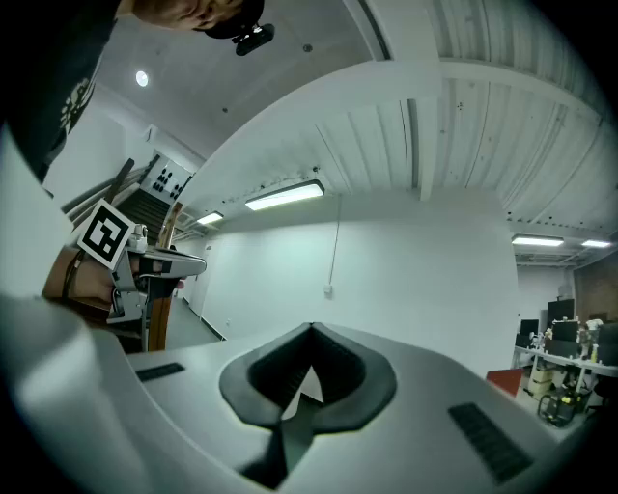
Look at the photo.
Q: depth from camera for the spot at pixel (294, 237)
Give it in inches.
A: 63.8
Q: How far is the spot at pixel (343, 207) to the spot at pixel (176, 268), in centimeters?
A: 148.7
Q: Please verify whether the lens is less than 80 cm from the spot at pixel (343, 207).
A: No
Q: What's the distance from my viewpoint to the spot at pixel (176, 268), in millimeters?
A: 172
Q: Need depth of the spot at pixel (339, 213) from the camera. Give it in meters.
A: 1.470
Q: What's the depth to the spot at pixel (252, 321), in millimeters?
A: 1526
